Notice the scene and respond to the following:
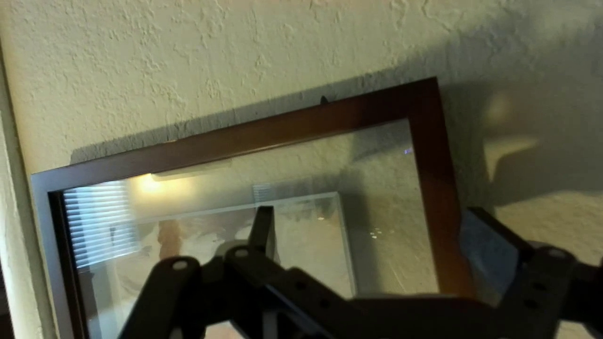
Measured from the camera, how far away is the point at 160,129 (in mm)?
252

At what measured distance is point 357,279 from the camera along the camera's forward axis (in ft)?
0.655

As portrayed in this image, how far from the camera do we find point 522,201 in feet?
0.565

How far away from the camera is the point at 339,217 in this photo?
0.657 feet

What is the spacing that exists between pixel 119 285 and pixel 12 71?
8.64 inches

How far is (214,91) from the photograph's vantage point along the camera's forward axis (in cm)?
23.3

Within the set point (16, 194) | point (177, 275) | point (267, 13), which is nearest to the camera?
point (177, 275)

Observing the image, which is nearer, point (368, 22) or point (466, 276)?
point (466, 276)

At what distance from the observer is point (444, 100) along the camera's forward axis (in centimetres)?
18.2

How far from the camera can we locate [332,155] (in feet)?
0.662

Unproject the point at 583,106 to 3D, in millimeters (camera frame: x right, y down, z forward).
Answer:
(130, -30, 160)

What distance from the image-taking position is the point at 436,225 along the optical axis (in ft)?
0.539

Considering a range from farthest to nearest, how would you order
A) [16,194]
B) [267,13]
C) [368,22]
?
1. [16,194]
2. [267,13]
3. [368,22]

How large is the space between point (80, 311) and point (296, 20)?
0.265 m

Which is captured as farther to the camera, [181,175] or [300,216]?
[181,175]

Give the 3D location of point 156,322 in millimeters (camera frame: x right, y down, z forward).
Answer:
(-36, 37, 84)

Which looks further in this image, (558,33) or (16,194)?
(16,194)

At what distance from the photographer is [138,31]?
0.253 meters

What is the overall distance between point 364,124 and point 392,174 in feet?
0.115

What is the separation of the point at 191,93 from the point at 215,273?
162 millimetres

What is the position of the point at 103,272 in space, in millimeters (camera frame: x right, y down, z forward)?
(-151, 76, 261)

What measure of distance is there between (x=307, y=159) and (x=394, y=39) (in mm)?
82

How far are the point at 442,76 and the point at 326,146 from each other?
2.85 inches
